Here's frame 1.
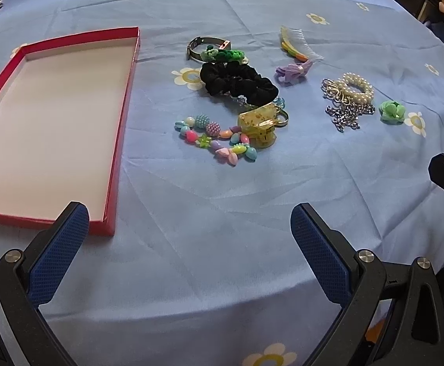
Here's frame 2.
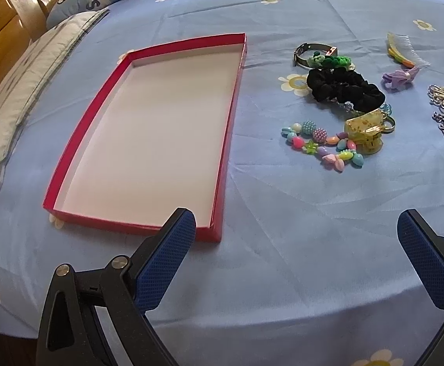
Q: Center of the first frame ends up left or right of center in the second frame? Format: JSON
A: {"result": "right"}
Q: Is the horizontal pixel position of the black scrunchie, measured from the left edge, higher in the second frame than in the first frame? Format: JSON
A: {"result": "yes"}
